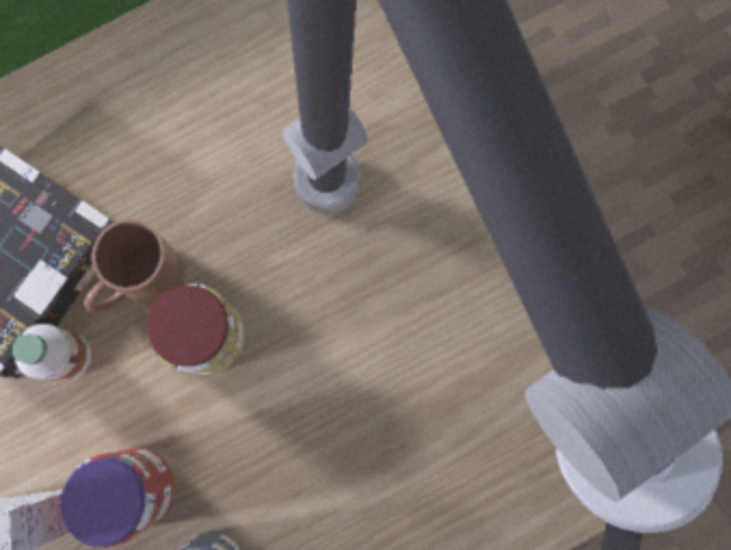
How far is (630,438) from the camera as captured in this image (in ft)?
1.023

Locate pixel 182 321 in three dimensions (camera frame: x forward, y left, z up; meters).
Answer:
(0.712, 0.176, -0.045)

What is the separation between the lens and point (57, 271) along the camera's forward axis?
0.777m

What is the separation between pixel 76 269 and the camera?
78.7cm

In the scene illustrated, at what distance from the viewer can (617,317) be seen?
0.310m

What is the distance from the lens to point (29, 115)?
0.867 metres

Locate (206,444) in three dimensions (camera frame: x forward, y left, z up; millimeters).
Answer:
(812, 173, -184)

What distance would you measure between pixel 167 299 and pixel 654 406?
1.652 ft

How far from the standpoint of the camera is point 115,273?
0.801m

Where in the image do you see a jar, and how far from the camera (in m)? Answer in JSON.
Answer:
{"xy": [115, 496], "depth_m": 0.678}

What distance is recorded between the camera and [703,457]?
1.404 ft

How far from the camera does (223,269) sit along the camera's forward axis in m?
0.845

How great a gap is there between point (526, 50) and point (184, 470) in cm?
64.6
